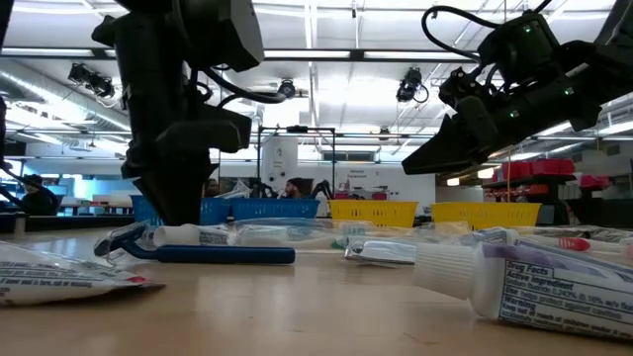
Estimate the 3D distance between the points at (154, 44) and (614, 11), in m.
0.533
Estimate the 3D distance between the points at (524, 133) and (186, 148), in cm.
36.1
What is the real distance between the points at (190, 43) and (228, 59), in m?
0.033
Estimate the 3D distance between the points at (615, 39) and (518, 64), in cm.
10.3
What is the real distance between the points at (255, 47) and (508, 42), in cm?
29.6
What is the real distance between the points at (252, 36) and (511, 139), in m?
0.314
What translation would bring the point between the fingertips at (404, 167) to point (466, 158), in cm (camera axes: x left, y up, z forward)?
-4.8, 0.7, -7.5
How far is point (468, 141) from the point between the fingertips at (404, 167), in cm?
9.4
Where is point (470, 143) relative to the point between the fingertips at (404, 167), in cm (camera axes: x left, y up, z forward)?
-5.2, 2.4, -7.6
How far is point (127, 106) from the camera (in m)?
0.287
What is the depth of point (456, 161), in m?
0.368
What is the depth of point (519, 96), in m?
0.376
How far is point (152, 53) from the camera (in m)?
0.279
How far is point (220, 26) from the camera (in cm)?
25.6
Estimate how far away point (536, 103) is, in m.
0.365
